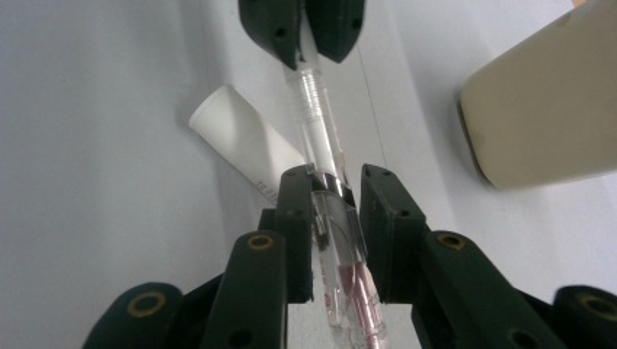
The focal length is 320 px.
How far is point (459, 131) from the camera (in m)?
0.21
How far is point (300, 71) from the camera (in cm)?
9.1
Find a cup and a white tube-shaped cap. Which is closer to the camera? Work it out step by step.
Cup: at (543, 109), depth: about 16.1 cm
White tube-shaped cap: at (242, 146), depth: about 12.4 cm
Compare the depths: 12.4 < 16.1
Closer: white tube-shaped cap
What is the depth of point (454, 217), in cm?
18.7
